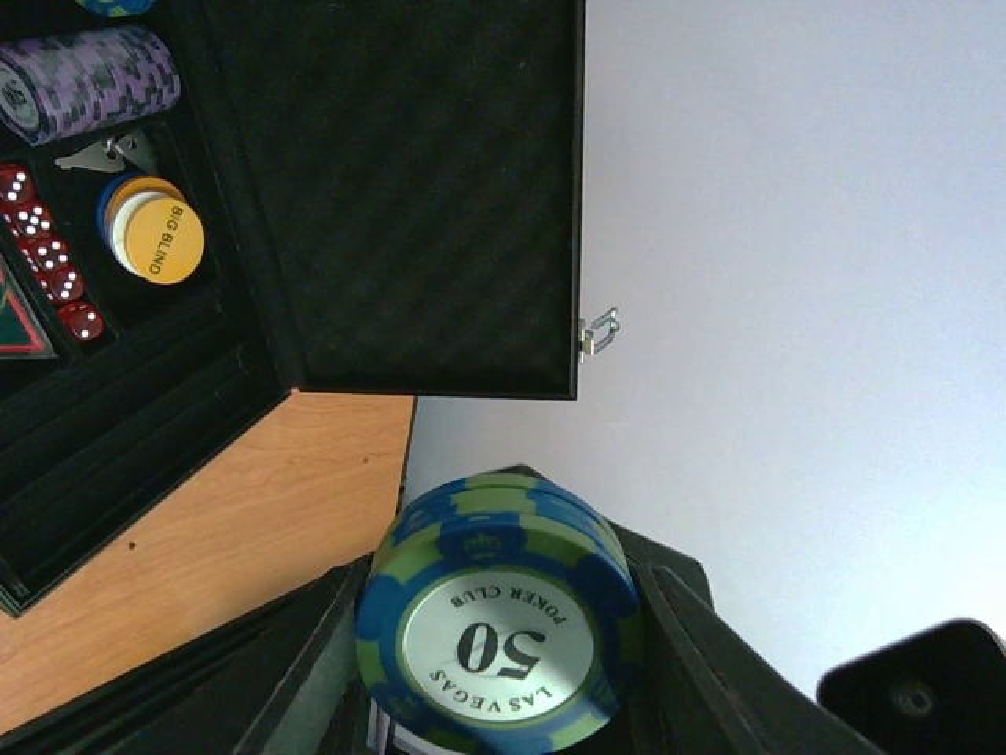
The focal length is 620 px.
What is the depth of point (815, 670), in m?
0.603
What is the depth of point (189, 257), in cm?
35.5
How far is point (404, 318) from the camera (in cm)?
41.4
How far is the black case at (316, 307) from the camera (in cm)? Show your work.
Actual size ≈ 29.2 cm
Edges: (36, 307), (577, 307)
Apparent size = 577 - 36 = 541 px
Distance from the camera = focal length × actual size / apparent size = 620 × 29.2 / 541 = 33.5 cm
